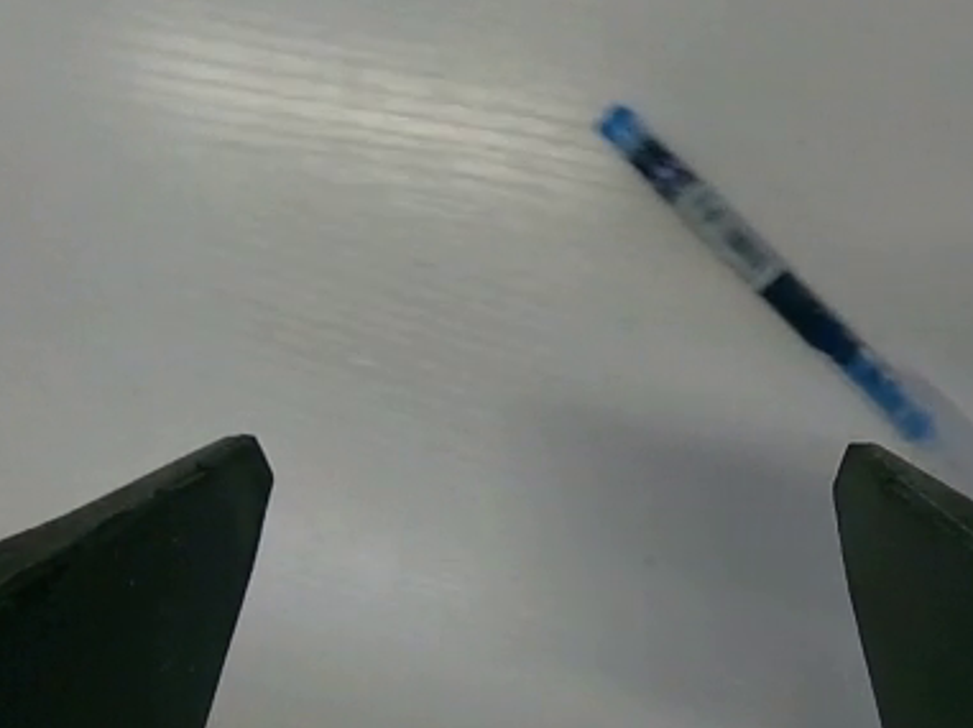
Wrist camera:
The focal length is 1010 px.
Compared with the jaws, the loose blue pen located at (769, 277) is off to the right.
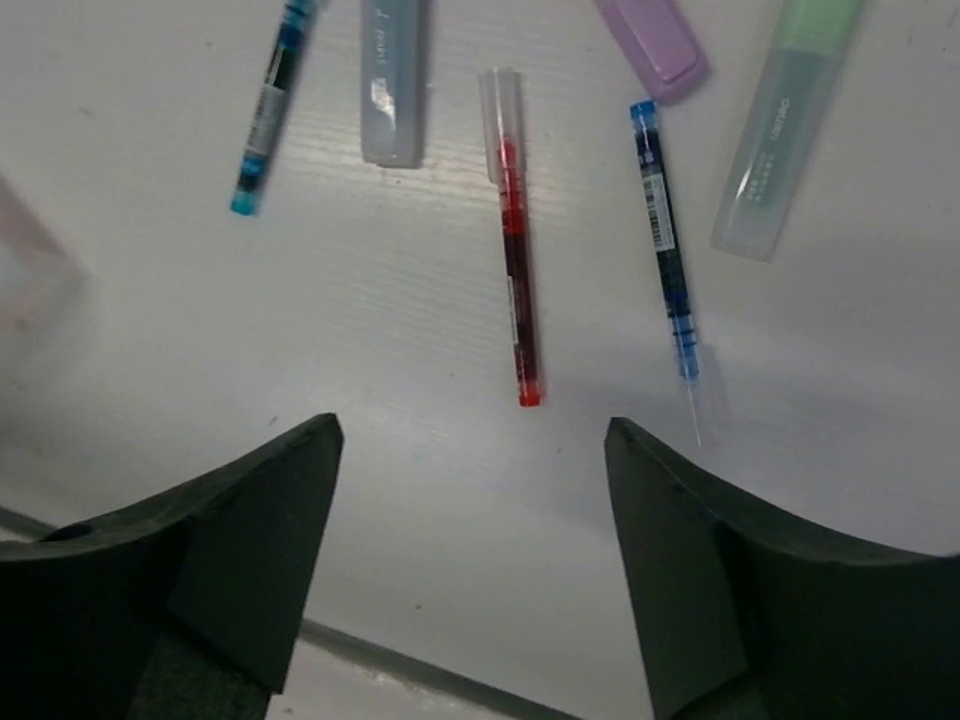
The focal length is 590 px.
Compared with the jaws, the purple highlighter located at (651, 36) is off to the right.
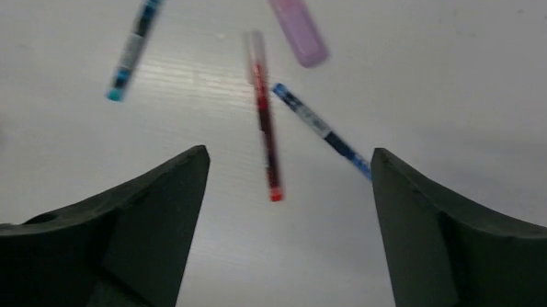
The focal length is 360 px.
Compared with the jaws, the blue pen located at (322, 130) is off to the right.
